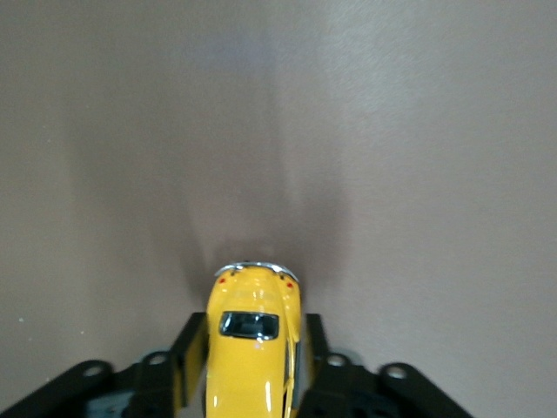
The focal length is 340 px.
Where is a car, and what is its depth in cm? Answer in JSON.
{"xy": [254, 306], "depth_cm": 13.8}
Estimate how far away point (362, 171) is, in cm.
17.1
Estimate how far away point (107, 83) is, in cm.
17.7
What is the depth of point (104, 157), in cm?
18.0
